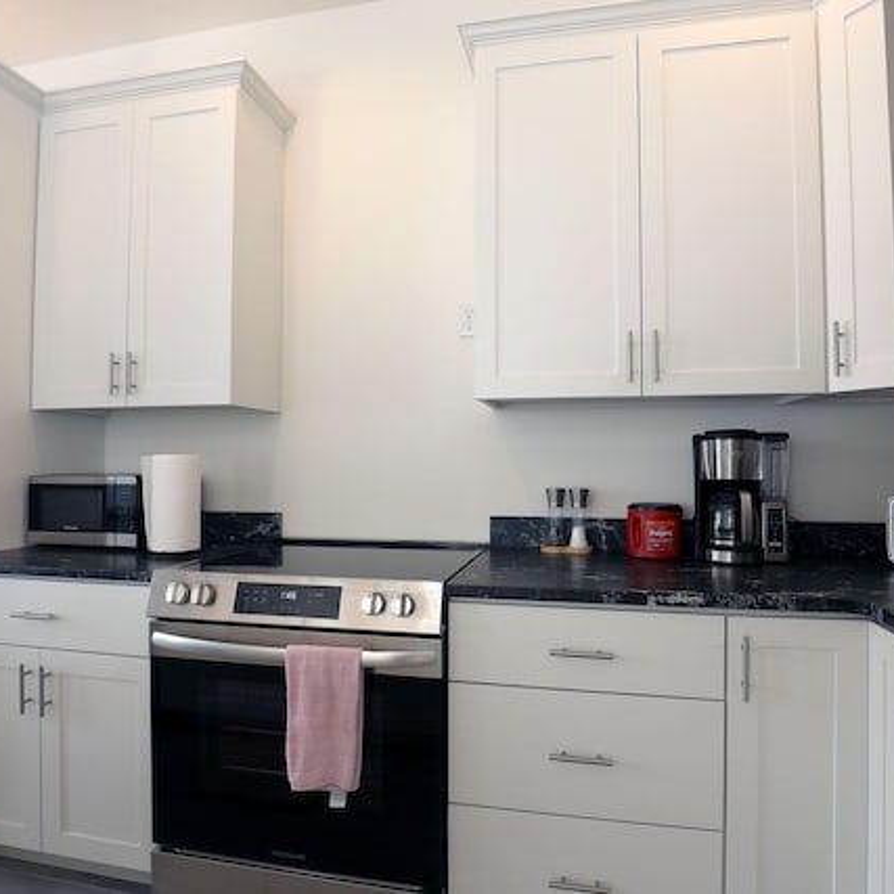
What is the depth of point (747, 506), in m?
1.904
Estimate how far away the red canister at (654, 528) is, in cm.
201.6
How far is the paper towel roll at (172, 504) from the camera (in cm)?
217.4
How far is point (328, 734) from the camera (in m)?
1.585
